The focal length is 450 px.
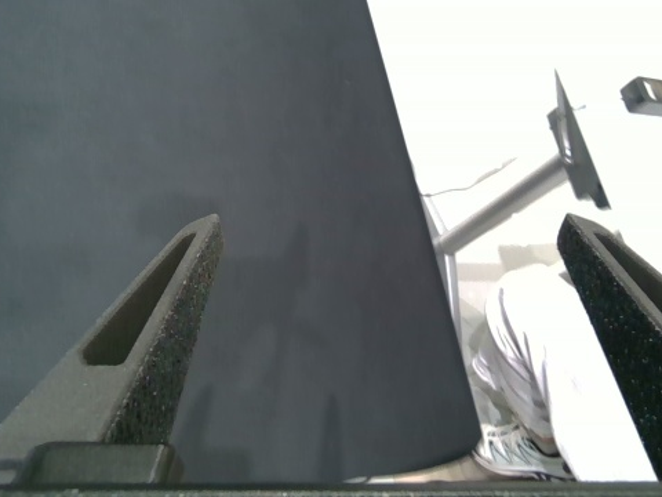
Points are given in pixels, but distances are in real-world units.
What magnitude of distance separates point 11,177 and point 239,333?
0.212 m

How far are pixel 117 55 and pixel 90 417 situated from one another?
16.93 inches

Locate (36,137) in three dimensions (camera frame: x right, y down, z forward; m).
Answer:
(-0.237, -0.090, 0.369)

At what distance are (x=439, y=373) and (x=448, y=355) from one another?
0.020 meters

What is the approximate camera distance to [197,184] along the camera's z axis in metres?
0.397

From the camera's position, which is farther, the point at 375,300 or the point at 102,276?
the point at 375,300

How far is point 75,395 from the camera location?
0.237 feet

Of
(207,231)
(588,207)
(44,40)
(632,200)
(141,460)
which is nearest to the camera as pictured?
(141,460)

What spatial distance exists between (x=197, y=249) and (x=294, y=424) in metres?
0.280

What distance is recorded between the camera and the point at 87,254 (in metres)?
0.350

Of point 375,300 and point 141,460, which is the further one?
point 375,300

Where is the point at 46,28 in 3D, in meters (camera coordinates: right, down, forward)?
(-0.250, -0.194, 0.403)

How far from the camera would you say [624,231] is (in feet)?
1.869

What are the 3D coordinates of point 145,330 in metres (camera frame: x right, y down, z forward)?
(-0.035, 0.015, 0.085)

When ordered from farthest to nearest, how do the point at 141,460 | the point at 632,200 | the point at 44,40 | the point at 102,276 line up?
the point at 632,200
the point at 44,40
the point at 102,276
the point at 141,460

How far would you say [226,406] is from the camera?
0.342 metres

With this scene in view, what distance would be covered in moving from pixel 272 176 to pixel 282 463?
9.63 inches

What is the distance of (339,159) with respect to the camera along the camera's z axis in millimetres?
449

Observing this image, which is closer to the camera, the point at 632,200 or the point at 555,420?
the point at 632,200

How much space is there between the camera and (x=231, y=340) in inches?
14.18

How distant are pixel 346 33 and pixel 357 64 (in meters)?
0.042

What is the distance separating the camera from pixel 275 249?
398 millimetres

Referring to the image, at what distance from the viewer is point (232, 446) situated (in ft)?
1.096
